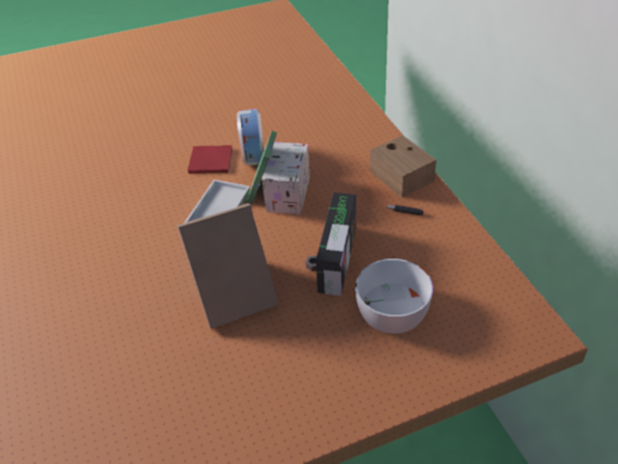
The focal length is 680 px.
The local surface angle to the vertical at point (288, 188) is 0 degrees.
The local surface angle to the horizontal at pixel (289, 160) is 0 degrees.
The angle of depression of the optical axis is 44 degrees.
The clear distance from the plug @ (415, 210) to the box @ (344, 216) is 5.8 centimetres.
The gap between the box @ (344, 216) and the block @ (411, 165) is 9.3 centimetres.
